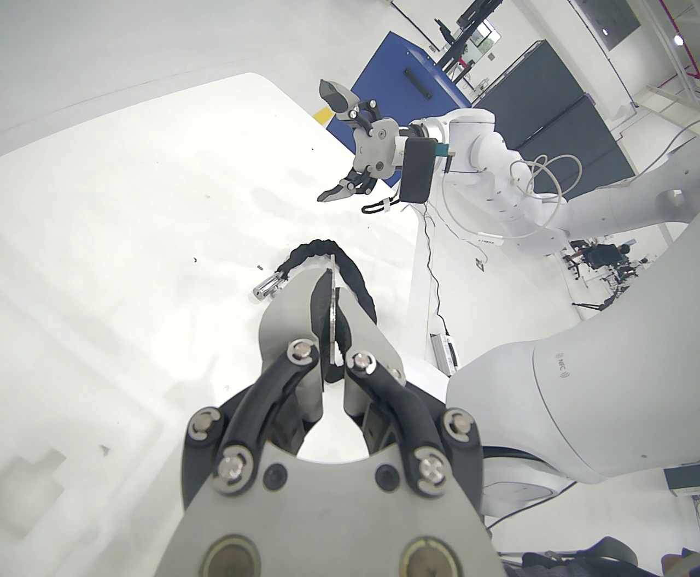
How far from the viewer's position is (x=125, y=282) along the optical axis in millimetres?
278

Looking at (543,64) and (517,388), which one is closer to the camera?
(517,388)

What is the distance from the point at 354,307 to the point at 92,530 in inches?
10.86

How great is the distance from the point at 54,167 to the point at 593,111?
4.351 meters

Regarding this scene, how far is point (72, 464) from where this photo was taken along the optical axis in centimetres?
19.1

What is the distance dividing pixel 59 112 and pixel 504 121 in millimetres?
4019

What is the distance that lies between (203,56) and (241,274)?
6.767ft

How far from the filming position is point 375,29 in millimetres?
4161

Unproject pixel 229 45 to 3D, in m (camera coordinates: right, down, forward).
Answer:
(-0.767, -1.812, 1.798)

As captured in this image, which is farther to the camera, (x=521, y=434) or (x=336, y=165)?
(x=336, y=165)

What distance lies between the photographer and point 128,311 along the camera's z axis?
26.7 centimetres

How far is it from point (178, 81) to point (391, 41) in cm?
119.3

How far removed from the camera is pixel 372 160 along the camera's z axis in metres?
0.360

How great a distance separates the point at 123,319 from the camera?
26.2cm

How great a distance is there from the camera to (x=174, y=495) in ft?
0.725

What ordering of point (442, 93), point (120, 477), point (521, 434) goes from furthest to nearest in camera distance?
1. point (442, 93)
2. point (521, 434)
3. point (120, 477)

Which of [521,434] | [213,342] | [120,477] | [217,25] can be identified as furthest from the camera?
[217,25]

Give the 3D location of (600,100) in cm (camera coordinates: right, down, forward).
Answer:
(496.1, -360.7, 434.1)

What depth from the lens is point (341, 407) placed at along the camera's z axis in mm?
361

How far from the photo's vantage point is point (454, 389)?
0.519 m

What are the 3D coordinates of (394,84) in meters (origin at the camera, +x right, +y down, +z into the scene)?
(0.228, -0.802, 0.975)

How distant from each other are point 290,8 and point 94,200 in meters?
4.216

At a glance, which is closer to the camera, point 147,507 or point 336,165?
point 147,507
